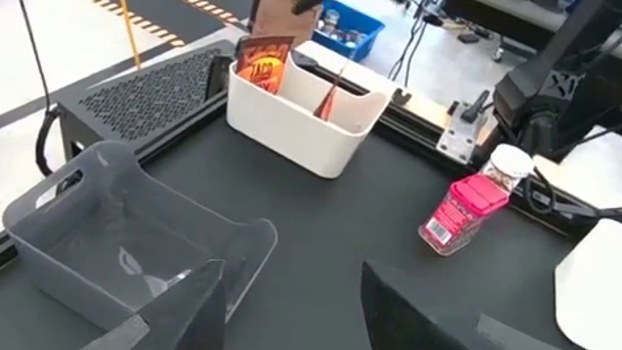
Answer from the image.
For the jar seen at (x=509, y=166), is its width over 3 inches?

No.

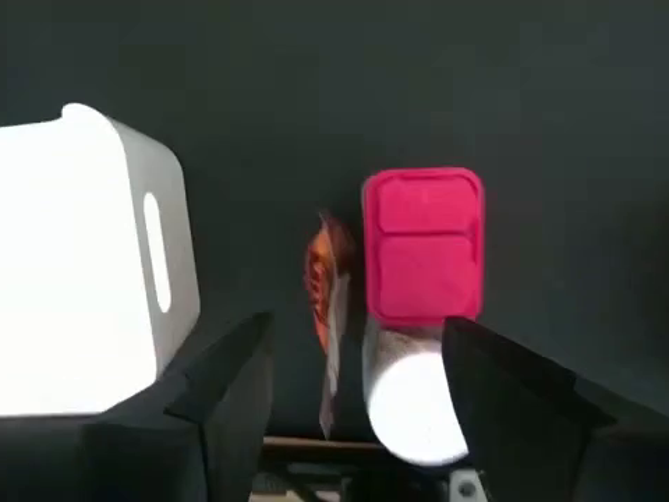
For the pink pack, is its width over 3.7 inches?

No.

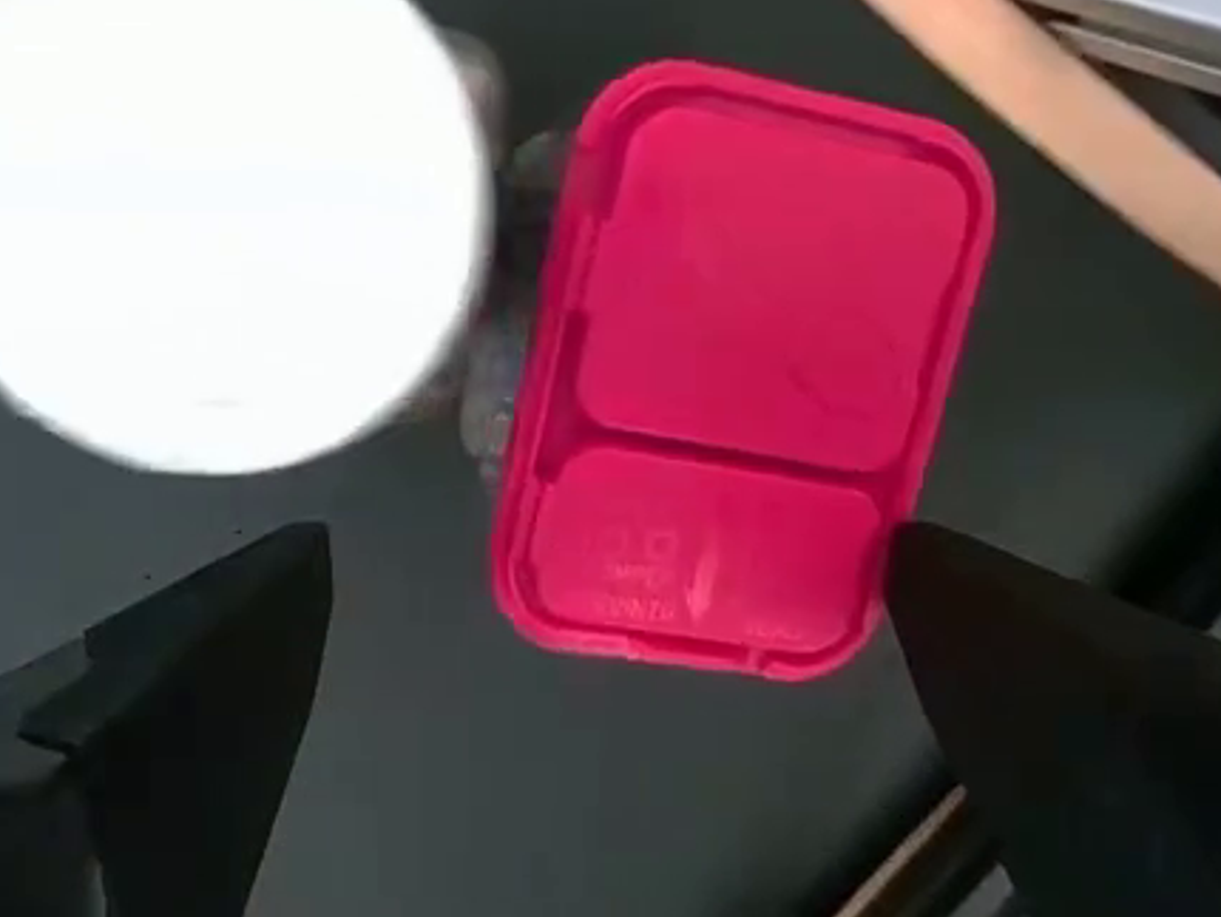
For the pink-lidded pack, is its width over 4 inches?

No.

